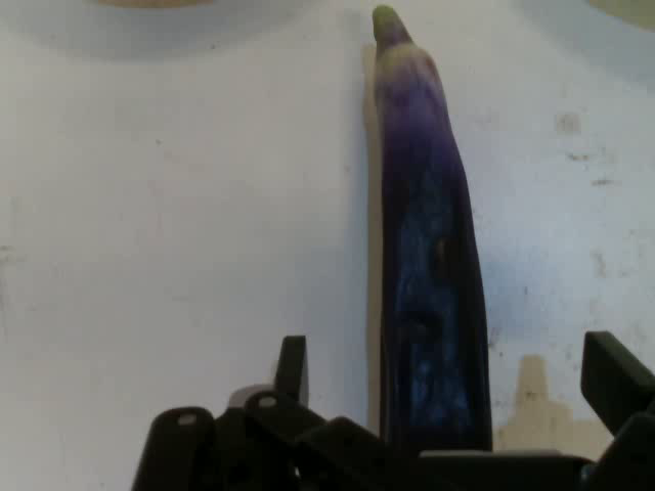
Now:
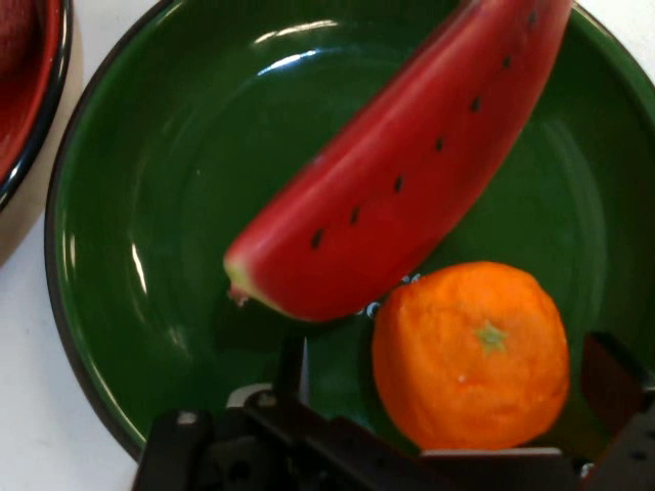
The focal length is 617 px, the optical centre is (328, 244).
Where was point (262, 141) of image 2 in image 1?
out of view
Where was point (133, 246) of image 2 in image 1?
out of view
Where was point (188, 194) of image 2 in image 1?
out of view
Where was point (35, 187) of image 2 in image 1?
out of view
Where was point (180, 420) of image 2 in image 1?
on the gripper
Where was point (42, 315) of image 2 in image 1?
out of view
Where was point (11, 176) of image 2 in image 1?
out of view
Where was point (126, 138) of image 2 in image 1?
out of view
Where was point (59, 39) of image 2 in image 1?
out of view
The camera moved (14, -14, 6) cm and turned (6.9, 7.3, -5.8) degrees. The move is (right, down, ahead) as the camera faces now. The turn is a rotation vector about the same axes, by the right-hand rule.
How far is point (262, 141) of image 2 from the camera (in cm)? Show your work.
Match in image 1: out of view, so can't triangulate
Estimated depth ≈ 25.0 cm
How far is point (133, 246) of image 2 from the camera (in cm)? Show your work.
Match in image 1: out of view, so can't triangulate
Estimated depth ≈ 23.0 cm
